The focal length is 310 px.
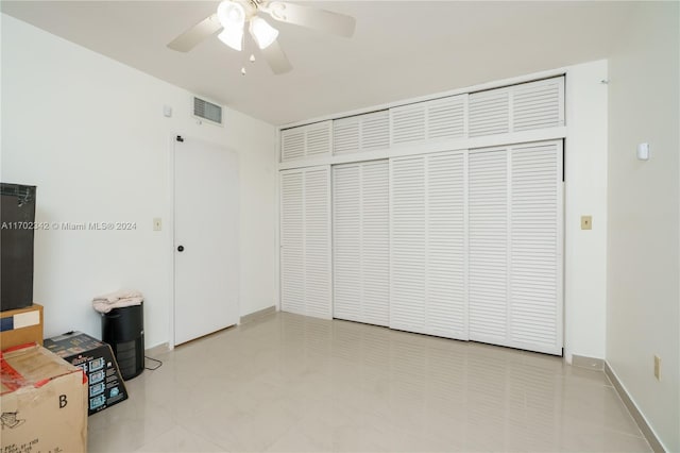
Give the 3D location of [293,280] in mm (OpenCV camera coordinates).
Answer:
(-640, 742, 4336)

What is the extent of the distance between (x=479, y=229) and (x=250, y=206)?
272 cm

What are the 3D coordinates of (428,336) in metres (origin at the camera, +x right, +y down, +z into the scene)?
(0.97, 1.20, 3.42)

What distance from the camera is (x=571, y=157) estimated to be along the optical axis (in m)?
2.74

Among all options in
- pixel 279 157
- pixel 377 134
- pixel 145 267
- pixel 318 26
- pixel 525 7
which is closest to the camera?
pixel 318 26

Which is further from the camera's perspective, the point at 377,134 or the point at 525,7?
the point at 377,134

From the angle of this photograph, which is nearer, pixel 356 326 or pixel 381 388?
pixel 381 388

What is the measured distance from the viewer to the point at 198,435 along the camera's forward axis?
1833mm

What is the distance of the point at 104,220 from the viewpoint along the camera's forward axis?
2.60 metres

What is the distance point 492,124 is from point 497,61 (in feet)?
1.99

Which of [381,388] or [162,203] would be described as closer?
[381,388]

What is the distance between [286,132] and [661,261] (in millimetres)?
3952

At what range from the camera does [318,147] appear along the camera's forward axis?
4.10 meters

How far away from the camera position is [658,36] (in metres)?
1.73

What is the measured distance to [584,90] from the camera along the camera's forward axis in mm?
2697

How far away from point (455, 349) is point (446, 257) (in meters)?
0.90

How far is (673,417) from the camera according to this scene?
1530 millimetres

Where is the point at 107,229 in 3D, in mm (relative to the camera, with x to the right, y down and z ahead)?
(-1943, 22, 2623)

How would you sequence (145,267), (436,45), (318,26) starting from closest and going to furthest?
1. (318,26)
2. (436,45)
3. (145,267)

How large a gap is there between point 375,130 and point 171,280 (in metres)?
2.75

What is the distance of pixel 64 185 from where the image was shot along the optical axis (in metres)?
2.36

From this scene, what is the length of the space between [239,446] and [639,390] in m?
2.41

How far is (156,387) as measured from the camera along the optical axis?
236 centimetres
